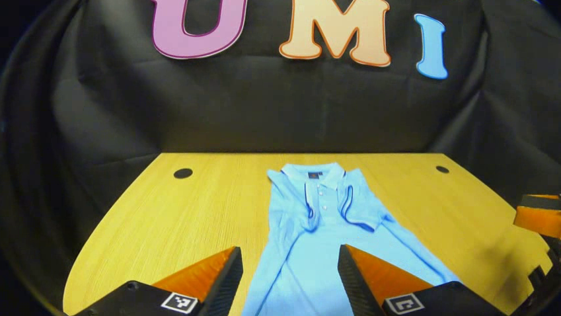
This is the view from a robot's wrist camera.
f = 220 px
(1) Point to the yellow wooden table.
Solution: (168, 217)
(2) Which of the surface at (223, 24) and the surface at (357, 114) is the camera farther from?
Solution: the surface at (357, 114)
(3) Tell me if the surface at (141, 200) is beyond 10 in from the camera.
Solution: yes
